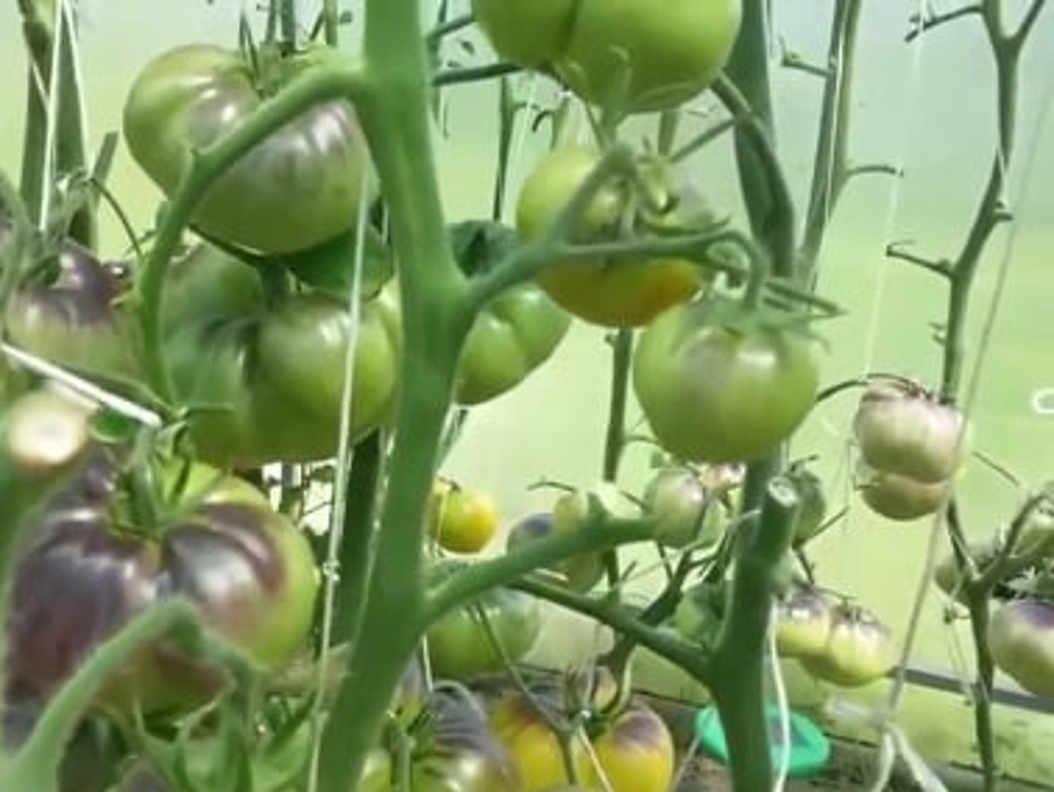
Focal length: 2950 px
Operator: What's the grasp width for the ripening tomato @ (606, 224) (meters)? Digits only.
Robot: 0.060
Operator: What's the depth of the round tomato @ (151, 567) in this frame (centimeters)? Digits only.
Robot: 81.2
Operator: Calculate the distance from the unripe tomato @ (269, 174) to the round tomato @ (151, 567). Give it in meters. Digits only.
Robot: 0.133
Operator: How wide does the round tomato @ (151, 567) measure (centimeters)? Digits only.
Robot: 8.5
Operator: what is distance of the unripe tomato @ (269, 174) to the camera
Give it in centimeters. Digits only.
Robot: 87.3
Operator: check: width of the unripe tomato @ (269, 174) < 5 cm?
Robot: nope
